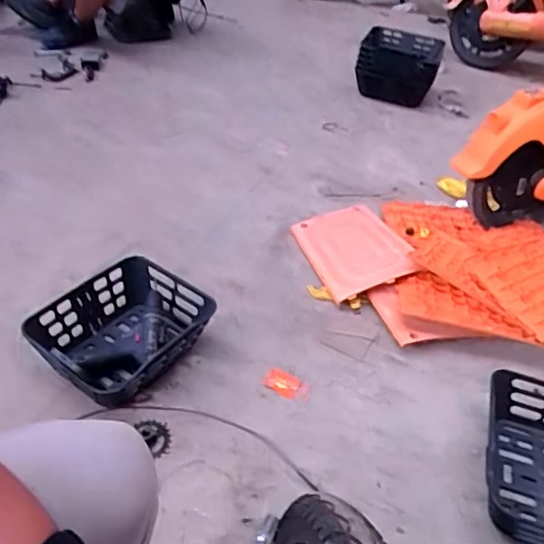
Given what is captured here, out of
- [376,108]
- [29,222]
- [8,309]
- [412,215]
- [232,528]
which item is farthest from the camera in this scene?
[376,108]

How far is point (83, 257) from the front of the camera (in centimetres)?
138.0

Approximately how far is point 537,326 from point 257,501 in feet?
2.455

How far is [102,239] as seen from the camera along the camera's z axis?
1.441 meters

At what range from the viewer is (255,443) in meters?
1.021

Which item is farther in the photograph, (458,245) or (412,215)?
(412,215)

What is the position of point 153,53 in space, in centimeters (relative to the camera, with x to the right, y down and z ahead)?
(-56.7, -104.8, 265.2)

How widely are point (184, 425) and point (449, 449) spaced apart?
0.506m

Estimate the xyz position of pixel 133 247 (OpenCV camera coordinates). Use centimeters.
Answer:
(-36.0, -6.3, 142.6)

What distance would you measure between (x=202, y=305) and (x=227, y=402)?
221mm

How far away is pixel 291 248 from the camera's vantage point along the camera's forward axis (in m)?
1.507

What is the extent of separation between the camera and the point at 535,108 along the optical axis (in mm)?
1471

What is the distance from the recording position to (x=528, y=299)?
4.223 ft

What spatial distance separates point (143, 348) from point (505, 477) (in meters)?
0.746

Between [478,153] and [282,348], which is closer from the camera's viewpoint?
[282,348]

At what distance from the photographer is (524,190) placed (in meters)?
1.620

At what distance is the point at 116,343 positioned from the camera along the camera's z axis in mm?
1166

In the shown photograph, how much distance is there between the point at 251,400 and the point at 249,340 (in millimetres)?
168

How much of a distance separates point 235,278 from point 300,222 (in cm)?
31.7

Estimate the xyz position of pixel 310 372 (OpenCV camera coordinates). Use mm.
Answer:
(82, 214, 1170)

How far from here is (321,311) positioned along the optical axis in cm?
132.8

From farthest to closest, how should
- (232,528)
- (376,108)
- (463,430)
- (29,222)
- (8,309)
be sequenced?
(376,108)
(29,222)
(8,309)
(463,430)
(232,528)

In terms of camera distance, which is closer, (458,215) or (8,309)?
(8,309)
